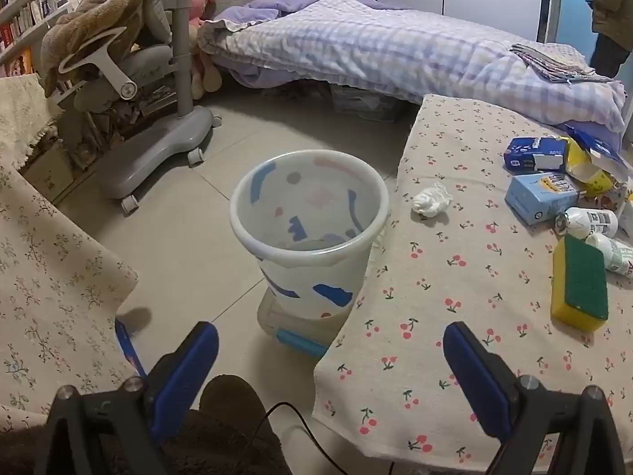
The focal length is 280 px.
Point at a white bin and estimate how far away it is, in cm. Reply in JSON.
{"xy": [309, 213], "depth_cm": 44.9}
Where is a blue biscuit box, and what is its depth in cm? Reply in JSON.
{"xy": [540, 195], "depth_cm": 22.7}
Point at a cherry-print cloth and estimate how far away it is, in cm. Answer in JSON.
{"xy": [472, 264], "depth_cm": 22.7}
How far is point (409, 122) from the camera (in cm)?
101.6
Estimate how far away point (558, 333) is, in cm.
17.3
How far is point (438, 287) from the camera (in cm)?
22.0
